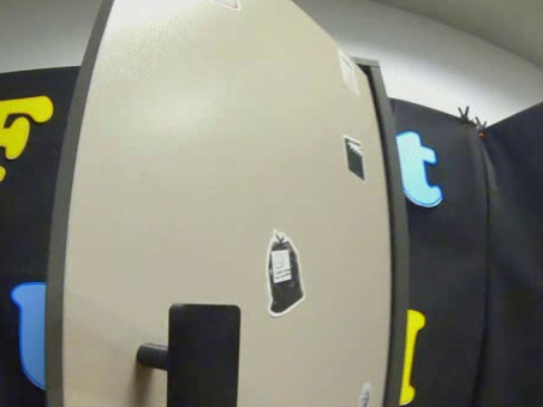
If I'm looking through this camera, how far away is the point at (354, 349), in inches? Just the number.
12.5

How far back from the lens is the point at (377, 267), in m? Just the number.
0.382

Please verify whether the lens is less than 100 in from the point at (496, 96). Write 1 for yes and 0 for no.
1

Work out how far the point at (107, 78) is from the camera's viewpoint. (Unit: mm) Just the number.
165

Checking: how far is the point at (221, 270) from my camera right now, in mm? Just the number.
195

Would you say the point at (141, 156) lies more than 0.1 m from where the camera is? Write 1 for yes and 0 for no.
1

